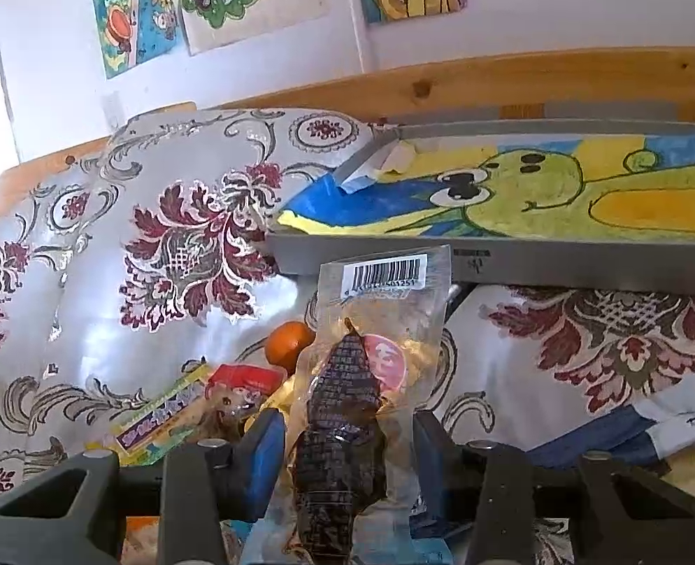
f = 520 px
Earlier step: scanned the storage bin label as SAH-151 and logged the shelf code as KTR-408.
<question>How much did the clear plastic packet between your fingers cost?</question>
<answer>I can't tell from the photo.</answer>
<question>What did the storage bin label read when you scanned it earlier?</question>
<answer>It read SAH-151.</answer>
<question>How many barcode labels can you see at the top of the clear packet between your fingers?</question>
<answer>There is one barcode label.</answer>
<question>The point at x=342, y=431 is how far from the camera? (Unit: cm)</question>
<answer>13.6</answer>
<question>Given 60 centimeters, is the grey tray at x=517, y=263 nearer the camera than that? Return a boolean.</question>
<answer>true</answer>
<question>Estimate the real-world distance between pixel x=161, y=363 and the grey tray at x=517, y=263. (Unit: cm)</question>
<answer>25.8</answer>
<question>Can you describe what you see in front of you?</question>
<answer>My gripper is around a clear vacuum-sealed packet of dark food, with other packaged items, a patterned cloth and a painting of a green cartoon creature behind it.</answer>
